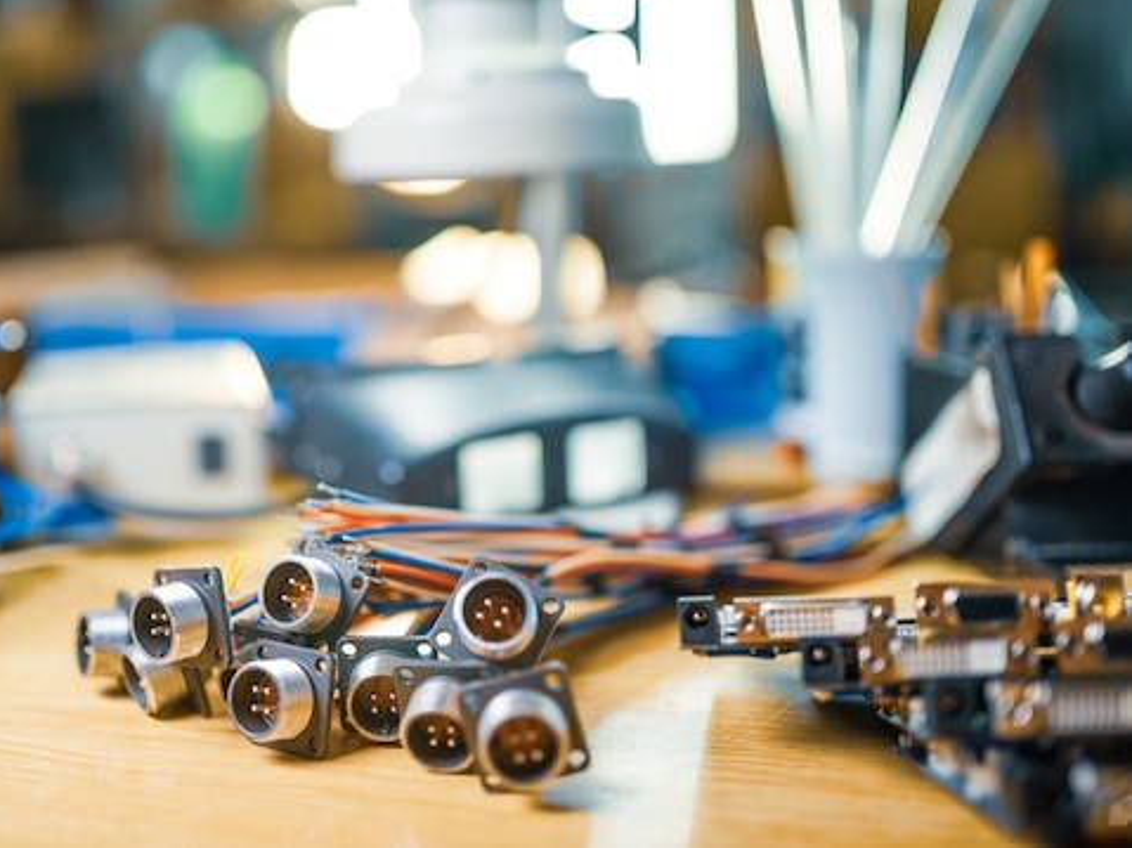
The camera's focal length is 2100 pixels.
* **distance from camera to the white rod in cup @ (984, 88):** 764 millimeters
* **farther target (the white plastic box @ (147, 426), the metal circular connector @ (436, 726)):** the white plastic box
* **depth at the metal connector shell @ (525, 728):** 463 millimeters
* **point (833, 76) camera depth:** 794 millimeters
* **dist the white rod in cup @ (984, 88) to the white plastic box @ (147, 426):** 326 millimeters
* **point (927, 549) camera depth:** 637 millimeters
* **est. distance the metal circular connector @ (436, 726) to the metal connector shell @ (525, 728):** 26 millimeters
